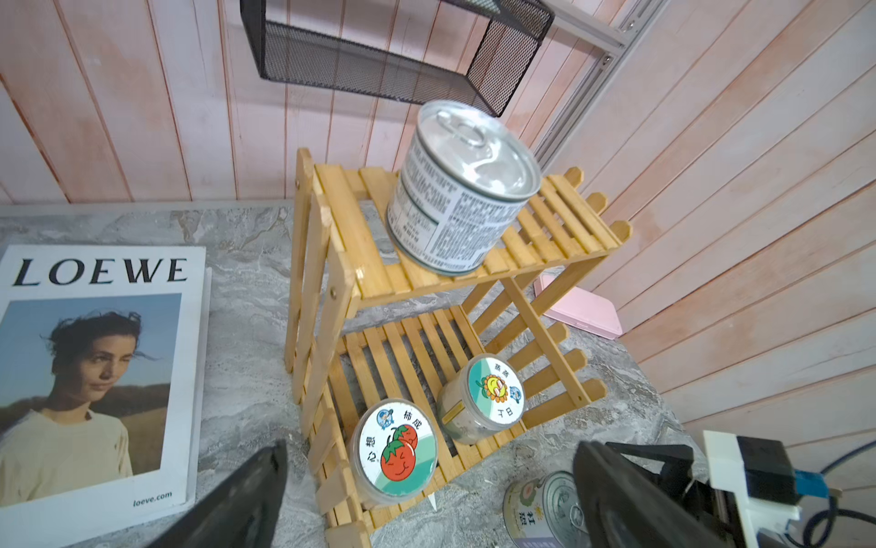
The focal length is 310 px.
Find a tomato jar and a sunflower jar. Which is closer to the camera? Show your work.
Tomato jar: pixel (393, 444), depth: about 28.7 cm
Sunflower jar: pixel (482, 402), depth: about 34.5 cm
Compare the depths: 28.7 < 34.5
Closer to the camera: tomato jar
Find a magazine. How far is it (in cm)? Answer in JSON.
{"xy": [105, 311], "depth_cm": 31.7}
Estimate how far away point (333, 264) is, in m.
0.16
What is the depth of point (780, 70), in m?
0.48
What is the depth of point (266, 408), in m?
0.36
